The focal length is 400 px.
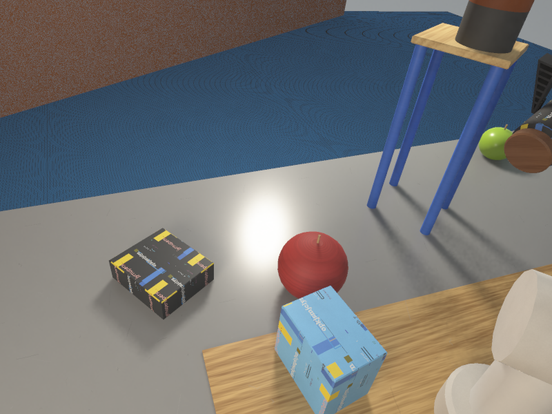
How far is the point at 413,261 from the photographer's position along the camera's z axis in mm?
507

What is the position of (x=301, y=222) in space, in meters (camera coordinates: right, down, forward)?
(0.036, 0.021, 0.546)

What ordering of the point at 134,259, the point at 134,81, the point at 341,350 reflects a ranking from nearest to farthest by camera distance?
the point at 341,350 < the point at 134,259 < the point at 134,81

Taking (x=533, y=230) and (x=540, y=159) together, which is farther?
(x=533, y=230)

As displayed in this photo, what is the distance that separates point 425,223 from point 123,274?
0.39m

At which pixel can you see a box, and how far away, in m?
(162,272), 0.417 m

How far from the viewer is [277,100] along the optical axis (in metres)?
2.63

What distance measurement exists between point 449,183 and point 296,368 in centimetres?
30.0

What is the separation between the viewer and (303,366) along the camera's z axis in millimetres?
338

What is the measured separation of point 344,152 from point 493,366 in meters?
1.92

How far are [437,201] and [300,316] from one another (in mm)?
278

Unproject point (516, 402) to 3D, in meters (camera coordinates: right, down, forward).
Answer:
(0.171, 0.139, 0.282)

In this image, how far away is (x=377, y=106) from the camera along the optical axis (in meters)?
2.71

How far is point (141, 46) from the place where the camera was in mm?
2626

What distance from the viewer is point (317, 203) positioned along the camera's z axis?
22.96 inches

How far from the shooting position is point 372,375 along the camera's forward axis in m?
0.34

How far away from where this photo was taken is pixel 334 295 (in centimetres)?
36.1

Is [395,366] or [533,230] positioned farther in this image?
[533,230]
